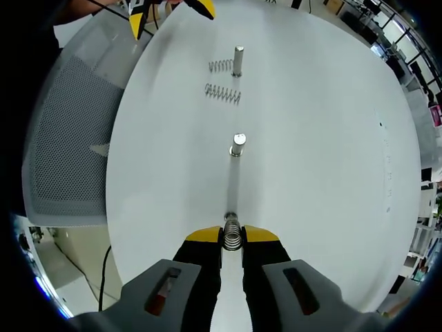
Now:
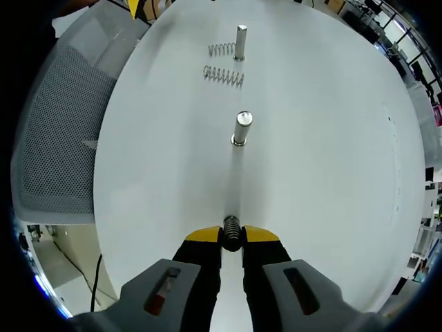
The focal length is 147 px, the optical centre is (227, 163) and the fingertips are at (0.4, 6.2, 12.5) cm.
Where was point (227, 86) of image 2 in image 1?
[226, 103]
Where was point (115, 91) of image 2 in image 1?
[123, 103]
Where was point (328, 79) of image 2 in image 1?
[320, 90]
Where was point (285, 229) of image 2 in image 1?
[278, 228]
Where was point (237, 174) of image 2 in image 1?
[235, 180]
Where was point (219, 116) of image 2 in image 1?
[218, 130]
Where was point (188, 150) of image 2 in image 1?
[192, 160]
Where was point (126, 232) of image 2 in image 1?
[136, 232]
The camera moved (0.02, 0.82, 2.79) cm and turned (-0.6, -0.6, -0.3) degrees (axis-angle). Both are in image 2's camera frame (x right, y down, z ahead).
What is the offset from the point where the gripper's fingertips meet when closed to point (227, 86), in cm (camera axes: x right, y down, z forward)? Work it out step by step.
In image 1: (226, 103)
Lens distortion: too large to triangulate
Depth by eye ≈ 16.6 cm
Right of the camera ≈ 0.0 cm
Down from the camera ≈ -9.5 cm
Offset = (right, down, depth) - fingertips = (0.0, -9.5, 16.6) - (0.4, 6.2, 12.5) = (-0.4, -15.7, 4.1) cm
Between the fingers? no
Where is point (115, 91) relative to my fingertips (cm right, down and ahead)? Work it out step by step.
In image 1: (123, 103)
Lens distortion: too large to triangulate
Depth by eye ≈ 16.7 cm
Right of the camera ≈ -18.6 cm
Down from the camera ≈ -11.8 cm
Offset = (right, down, depth) - fingertips = (-18.6, -11.8, 16.7) - (0.4, 6.2, 12.5) = (-19.0, -18.0, 4.2) cm
Between the fingers? no
